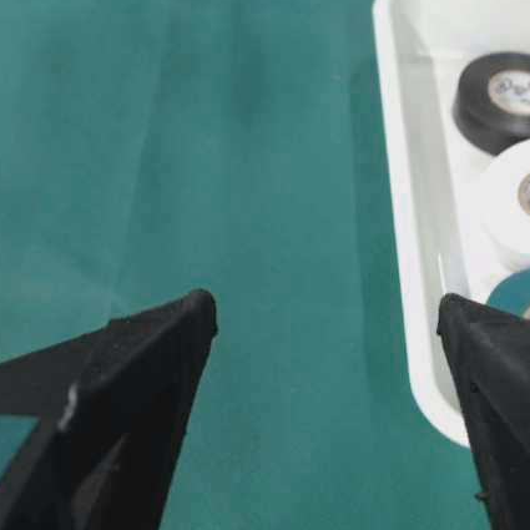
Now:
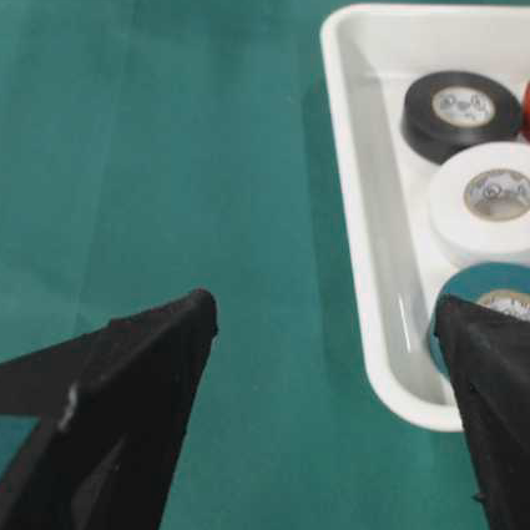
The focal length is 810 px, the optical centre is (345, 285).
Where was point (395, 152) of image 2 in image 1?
[447, 140]
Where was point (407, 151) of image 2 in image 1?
[459, 139]
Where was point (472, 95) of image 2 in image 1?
[529, 79]
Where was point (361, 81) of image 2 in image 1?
[413, 60]
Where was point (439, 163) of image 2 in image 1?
[493, 155]
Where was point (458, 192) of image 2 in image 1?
[512, 188]
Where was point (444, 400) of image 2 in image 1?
hidden
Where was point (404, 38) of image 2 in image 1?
[460, 15]
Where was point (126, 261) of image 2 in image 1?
[163, 248]
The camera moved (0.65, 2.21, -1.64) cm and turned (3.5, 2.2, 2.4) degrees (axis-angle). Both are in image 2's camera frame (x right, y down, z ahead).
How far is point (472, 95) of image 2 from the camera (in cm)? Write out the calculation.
Same point in image 1: (529, 79)
Lens distortion: small
Corrected for the turn = (529, 79) rotated by (-3.5, -2.2, -2.4) degrees = (487, 126)
Shift in y = 126 - 95 = 31 px
Pixels from centre = 126 - 285 = -159 px
Depth = (focal length * move down - pixels from centre * move ahead) / shift = (810 * 2.21 - (-159) * (-1.64)) / 31 = (1790.1 - 260.76) / 31 = 1529.34 / 31 = 49.3 cm
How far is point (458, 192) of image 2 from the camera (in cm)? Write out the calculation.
Same point in image 1: (512, 188)
Lens distortion: small
Corrected for the turn = (512, 188) rotated by (-3.5, -2.2, -2.4) degrees = (476, 232)
Shift in y = 232 - 192 = 40 px
Pixels from centre = 232 - 285 = -53 px
Depth = (focal length * move down - pixels from centre * move ahead) / shift = (810 * 2.21 - (-53) * (-1.64)) / 40 = (1790.1 - 86.92) / 40 = 1703.18 / 40 = 42.6 cm
